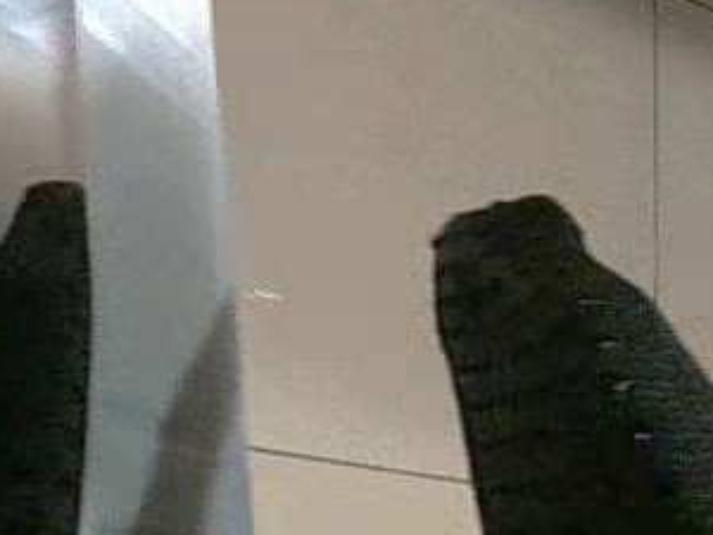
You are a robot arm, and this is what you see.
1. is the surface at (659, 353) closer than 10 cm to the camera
yep
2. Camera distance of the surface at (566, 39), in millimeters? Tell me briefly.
Along the camera's viewing axis, the surface at (566, 39) is 958 mm out.
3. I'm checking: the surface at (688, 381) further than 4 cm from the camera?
yep
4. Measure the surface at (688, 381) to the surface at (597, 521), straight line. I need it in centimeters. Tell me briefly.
The real-world distance between the surface at (688, 381) and the surface at (597, 521) is approximately 1.3 cm.
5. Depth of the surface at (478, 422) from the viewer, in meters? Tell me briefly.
The distance from the camera to the surface at (478, 422) is 0.089 m.
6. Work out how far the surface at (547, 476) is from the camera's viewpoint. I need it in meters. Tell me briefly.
The distance between the lens and the surface at (547, 476) is 0.077 m.
